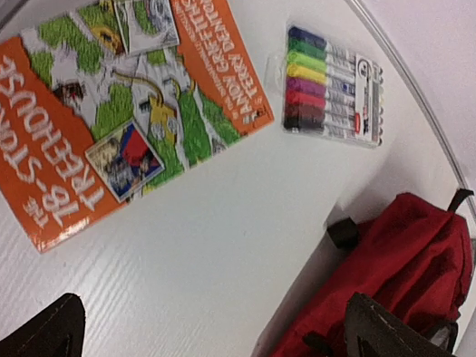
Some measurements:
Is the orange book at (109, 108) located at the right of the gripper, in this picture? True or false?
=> false
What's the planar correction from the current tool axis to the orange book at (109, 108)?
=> 7.0 cm left, then 3.5 cm up
